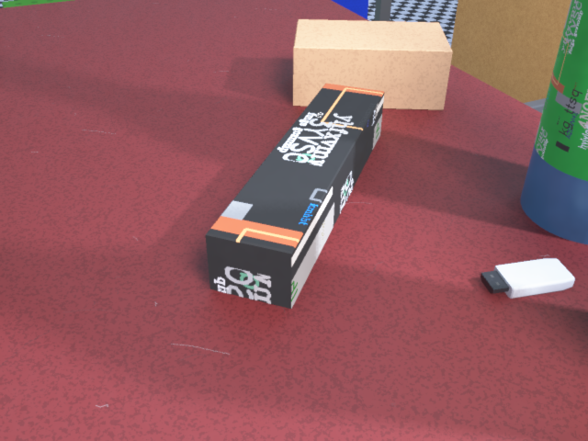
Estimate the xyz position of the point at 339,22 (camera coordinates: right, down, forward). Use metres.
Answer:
(0.039, -0.171, 0.534)

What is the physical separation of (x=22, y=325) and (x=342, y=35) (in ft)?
1.103

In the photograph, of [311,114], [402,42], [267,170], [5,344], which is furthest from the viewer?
[402,42]

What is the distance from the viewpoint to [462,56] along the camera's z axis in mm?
2133

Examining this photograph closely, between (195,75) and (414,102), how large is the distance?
0.661 ft

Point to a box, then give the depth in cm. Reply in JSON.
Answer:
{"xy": [294, 198], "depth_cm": 32.7}

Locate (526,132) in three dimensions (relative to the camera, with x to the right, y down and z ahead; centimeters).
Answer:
(17.9, -6.7, 47.4)

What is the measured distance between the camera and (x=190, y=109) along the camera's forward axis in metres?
0.504

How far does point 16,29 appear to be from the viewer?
66.8cm

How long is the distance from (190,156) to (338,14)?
1.212 feet

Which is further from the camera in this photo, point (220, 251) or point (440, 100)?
point (440, 100)

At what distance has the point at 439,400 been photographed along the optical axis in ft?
0.867

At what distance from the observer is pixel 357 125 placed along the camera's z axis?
0.400 m

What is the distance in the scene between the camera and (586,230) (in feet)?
1.155

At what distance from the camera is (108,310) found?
0.308 meters

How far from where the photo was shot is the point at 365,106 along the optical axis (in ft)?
1.394

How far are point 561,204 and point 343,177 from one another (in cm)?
12.6
